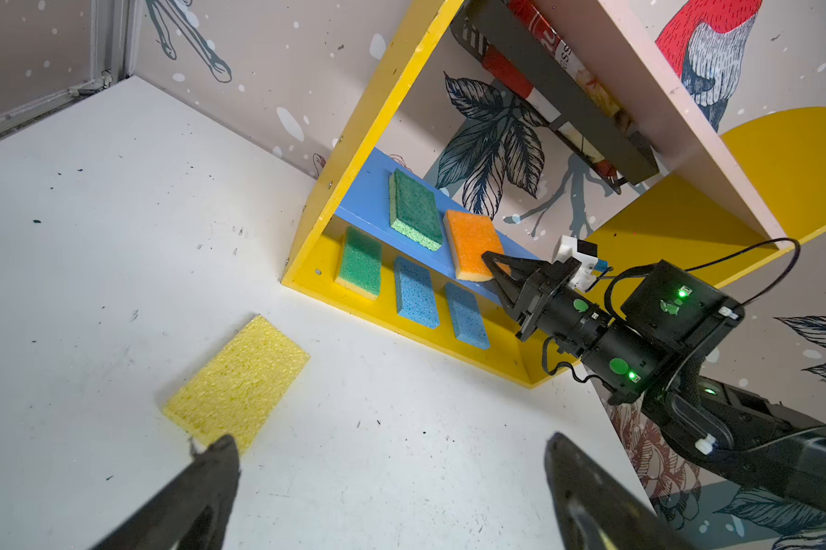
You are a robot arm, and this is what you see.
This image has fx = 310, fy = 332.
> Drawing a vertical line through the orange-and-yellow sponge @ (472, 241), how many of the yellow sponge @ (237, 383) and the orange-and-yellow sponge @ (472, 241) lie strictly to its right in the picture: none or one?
none
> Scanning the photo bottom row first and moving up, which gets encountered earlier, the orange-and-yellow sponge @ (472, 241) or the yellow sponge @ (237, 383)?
the yellow sponge
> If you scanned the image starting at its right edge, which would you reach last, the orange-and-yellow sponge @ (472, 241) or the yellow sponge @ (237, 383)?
the yellow sponge
